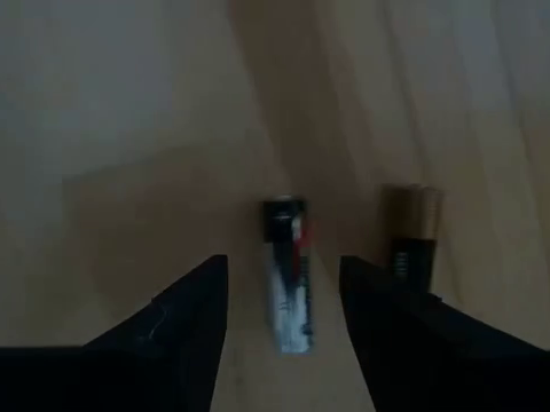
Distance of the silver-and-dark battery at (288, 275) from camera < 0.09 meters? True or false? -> False.
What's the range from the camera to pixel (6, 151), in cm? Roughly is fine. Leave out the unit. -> 11
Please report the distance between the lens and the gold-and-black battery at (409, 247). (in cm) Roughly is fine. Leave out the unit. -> 13
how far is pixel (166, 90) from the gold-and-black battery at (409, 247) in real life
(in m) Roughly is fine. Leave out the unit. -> 0.09
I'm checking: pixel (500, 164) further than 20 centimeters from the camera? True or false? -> False.
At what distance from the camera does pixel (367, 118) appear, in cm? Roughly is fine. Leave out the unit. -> 13
